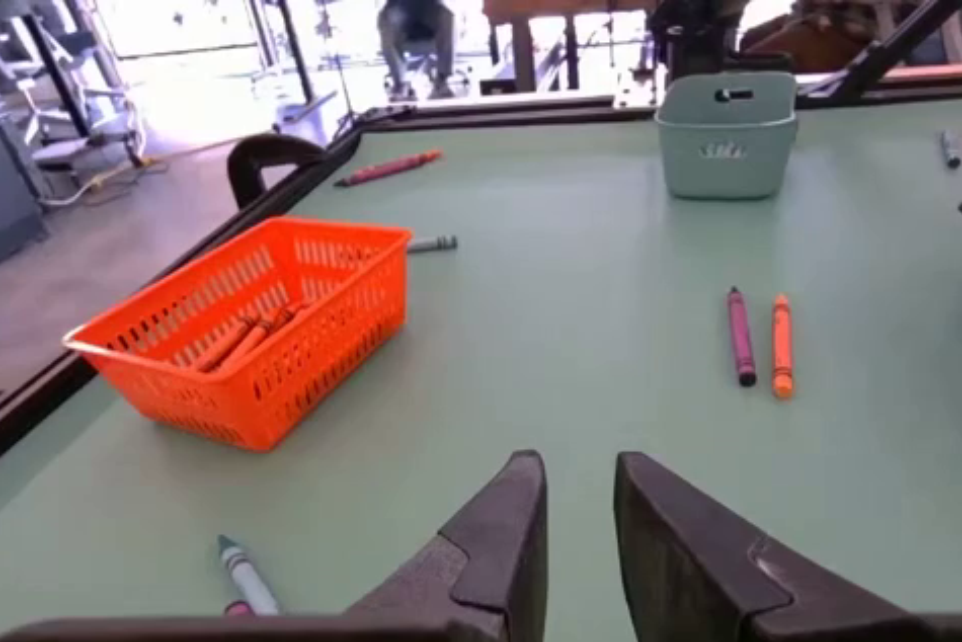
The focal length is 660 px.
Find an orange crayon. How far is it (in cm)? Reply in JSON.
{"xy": [784, 383], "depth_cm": 33.0}
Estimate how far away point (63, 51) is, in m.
3.403
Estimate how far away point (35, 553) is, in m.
0.302
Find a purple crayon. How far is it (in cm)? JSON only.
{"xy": [740, 327], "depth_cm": 37.4}
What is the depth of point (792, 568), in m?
0.066
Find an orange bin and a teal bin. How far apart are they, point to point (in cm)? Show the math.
Orange bin: pixel (321, 264), depth ≈ 44.0 cm
Teal bin: pixel (752, 102), depth ≈ 62.2 cm
Offset in the image plane ≈ 40.0 cm
Depth offset = 62.2 - 44.0 = 18.2 cm
Total distance = √(offset in the image plane² + depth offset²) = √(40.0² + 18.2²) = 43.9 cm
